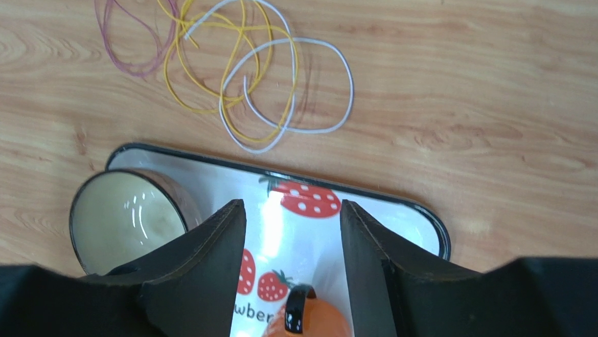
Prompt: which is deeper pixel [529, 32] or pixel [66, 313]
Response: Pixel [529, 32]

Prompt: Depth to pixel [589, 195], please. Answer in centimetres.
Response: 27 cm

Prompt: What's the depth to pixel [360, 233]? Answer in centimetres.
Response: 10 cm

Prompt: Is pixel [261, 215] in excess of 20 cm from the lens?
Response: Yes

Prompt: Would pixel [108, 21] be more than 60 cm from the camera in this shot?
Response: No

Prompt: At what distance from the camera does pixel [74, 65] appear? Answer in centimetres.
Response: 36 cm

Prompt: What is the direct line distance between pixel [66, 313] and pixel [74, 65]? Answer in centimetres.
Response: 41 cm

